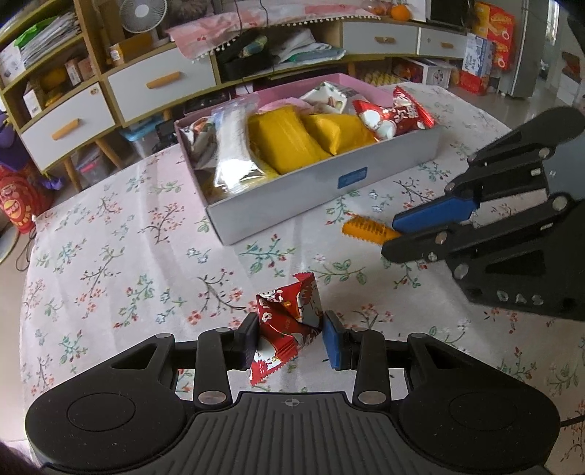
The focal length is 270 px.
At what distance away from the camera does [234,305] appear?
194mm

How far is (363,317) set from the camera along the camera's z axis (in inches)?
7.06

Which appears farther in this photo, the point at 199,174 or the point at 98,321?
the point at 199,174

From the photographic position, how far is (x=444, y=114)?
1.173 ft

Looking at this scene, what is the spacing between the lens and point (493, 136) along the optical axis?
1.043ft

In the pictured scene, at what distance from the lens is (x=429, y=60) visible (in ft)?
3.63

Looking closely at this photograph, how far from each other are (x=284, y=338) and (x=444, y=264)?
142mm

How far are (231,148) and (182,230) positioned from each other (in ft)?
0.30

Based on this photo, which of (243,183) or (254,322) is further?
(243,183)

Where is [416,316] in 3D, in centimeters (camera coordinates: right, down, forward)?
(8.6, 4.5, 17.3)

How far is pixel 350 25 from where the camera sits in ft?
2.72

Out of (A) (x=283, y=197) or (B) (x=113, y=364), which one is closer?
(B) (x=113, y=364)

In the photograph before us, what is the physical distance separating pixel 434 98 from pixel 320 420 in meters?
0.54

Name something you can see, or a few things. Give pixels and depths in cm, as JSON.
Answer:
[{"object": "floral tabletop", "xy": [110, 237], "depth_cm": 25.0}]

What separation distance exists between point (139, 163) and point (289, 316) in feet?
1.08

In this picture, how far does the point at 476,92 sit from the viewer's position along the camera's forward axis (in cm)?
119.9

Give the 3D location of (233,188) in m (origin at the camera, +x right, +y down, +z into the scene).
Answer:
(-0.048, -0.051, 0.210)

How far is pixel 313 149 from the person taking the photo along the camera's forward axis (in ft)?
0.73
